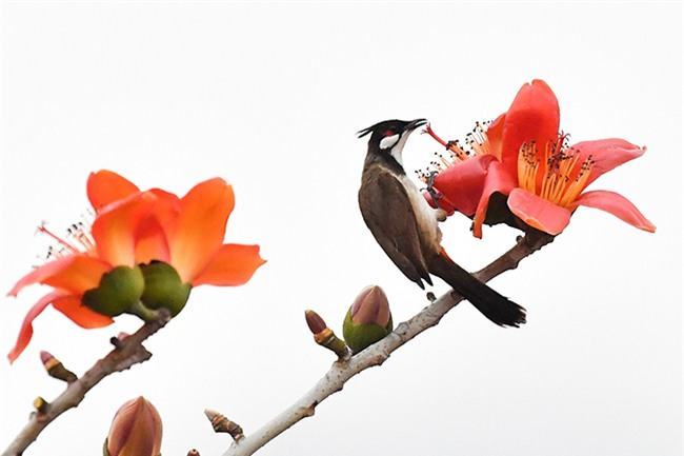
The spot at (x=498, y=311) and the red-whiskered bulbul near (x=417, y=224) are 3.7 in apart.
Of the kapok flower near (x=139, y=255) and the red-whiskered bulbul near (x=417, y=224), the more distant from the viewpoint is the red-whiskered bulbul.
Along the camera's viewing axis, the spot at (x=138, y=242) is 38.2 in out.
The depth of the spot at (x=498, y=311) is 42.9 in.
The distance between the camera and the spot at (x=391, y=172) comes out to 46.2 in.
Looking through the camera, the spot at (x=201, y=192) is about 38.4 in away.
